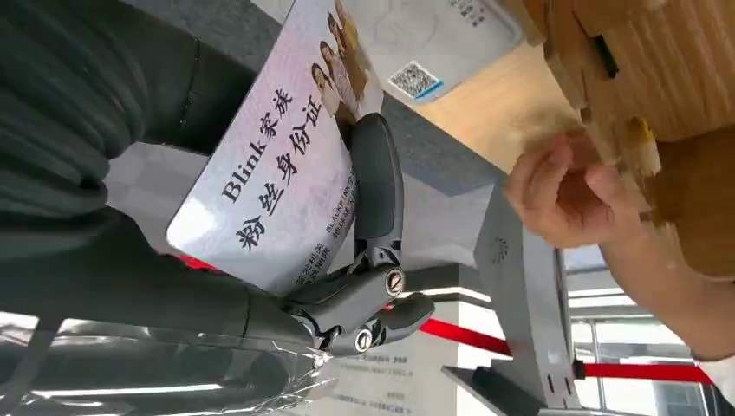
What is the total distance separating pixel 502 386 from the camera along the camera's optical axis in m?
1.211

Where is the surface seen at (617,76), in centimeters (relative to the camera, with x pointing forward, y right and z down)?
(14.8, 10.0, -5.4)

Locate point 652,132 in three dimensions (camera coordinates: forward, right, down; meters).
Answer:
(0.159, 0.122, -0.034)

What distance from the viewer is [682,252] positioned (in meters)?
0.144

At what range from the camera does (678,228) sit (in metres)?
0.148

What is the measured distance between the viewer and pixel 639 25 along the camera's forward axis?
0.436ft

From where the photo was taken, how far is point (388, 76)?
0.210m

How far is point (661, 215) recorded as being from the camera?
0.496ft

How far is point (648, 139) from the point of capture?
0.514 feet

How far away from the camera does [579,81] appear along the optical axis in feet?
0.380

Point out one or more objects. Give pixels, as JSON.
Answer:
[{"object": "card", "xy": [278, 165]}]
